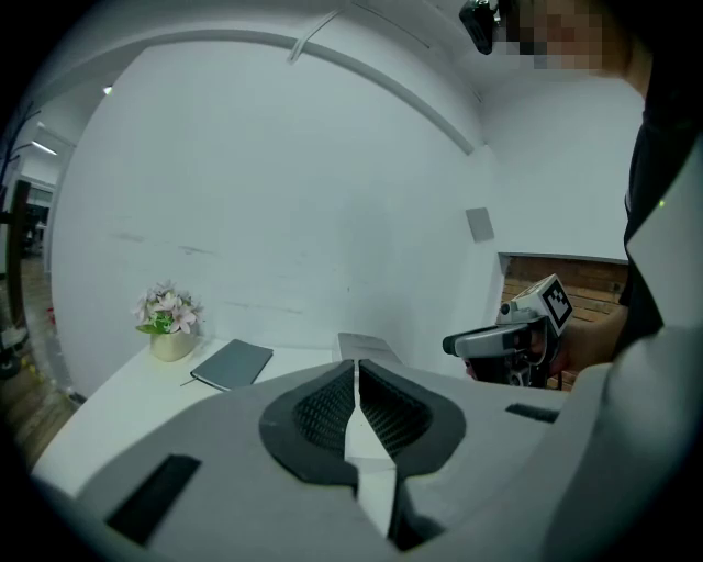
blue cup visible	NO.
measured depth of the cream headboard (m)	Not in view.
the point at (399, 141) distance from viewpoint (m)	0.670
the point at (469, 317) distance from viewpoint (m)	0.928
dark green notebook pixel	(233, 363)
